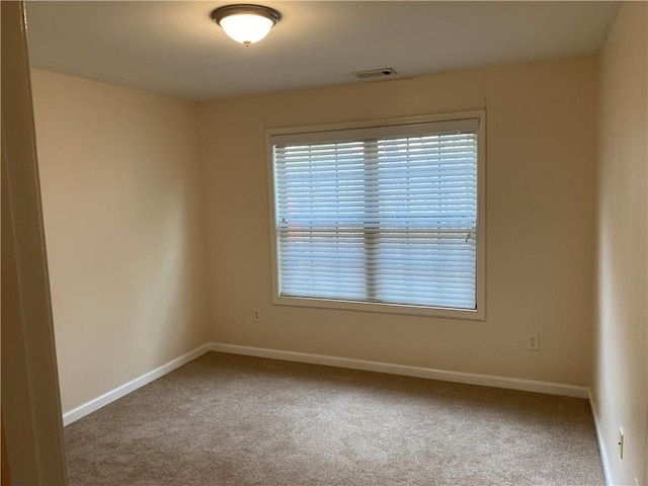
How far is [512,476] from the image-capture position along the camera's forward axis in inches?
101

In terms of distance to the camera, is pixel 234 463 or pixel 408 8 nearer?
pixel 408 8

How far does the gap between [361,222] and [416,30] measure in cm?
173

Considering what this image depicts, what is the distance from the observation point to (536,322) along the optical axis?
3.52m

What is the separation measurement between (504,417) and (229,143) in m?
3.08

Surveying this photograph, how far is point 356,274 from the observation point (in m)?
4.10

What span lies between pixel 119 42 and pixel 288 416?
249 centimetres

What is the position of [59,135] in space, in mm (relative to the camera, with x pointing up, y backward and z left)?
(704, -3236, 1728)

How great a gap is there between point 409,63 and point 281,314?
233cm

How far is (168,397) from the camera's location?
3689 mm

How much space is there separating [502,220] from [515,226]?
0.32 feet

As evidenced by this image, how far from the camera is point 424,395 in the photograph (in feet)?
11.7

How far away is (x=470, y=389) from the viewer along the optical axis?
12.0ft

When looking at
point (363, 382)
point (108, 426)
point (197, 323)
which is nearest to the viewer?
point (108, 426)

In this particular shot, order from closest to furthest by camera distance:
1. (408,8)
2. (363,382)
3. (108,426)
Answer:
(408,8)
(108,426)
(363,382)

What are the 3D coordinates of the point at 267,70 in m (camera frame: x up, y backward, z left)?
(1.17, -3.37, 0.38)

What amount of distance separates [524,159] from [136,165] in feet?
9.46

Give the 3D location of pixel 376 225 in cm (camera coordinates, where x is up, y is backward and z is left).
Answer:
(14, -398, -42)

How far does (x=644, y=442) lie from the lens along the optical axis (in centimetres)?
168

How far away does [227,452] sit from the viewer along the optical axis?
2.89 m

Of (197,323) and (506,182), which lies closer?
(506,182)

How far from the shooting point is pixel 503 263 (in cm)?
356
